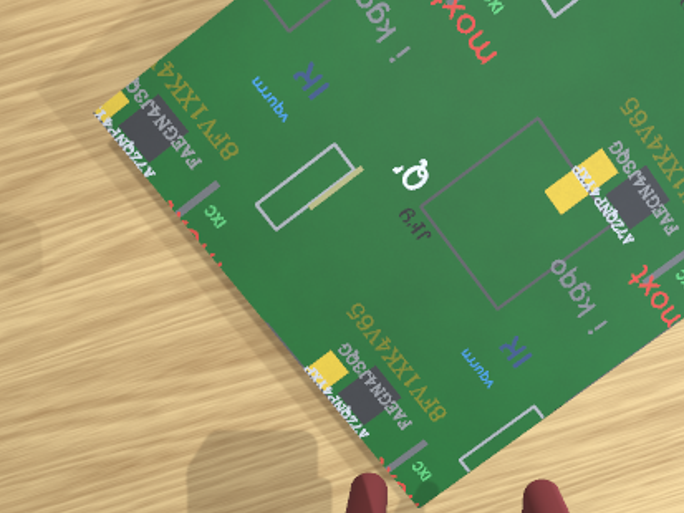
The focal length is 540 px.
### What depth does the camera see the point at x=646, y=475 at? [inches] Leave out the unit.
7.7

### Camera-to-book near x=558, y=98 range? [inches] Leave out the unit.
6.5

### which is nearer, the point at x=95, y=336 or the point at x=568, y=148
point at x=568, y=148

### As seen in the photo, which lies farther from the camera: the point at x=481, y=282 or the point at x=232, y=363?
point at x=232, y=363

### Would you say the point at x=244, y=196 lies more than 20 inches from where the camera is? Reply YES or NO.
NO

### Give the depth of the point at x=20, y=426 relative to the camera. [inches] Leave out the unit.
8.5

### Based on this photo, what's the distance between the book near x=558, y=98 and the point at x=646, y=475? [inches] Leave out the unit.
5.8

